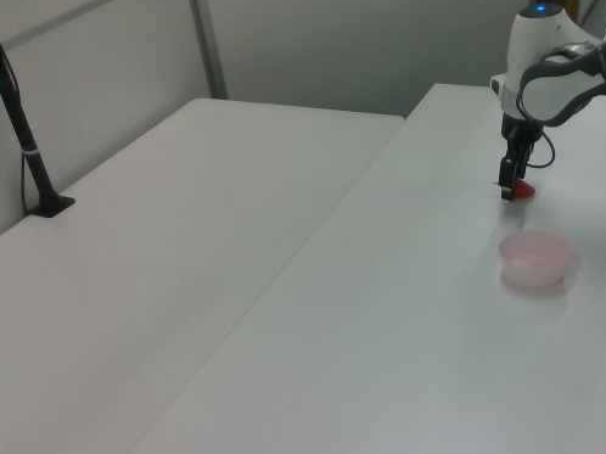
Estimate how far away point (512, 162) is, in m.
1.322
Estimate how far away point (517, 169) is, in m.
1.364
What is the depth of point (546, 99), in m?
1.121
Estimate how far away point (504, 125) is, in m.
1.329
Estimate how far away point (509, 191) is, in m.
1.389
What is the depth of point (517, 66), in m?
1.224
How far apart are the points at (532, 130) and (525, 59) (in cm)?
14.2
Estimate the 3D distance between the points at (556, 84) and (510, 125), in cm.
21.1
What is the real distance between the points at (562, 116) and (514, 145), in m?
0.201
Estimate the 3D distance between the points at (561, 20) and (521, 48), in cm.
7.4
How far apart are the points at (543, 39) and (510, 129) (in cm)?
18.0
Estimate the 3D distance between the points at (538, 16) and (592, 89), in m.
0.173
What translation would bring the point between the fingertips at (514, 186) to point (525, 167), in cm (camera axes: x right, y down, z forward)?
2.2, -3.8, 0.4
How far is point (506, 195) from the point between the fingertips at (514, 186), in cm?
4.8
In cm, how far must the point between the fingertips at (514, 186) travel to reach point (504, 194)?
5.0
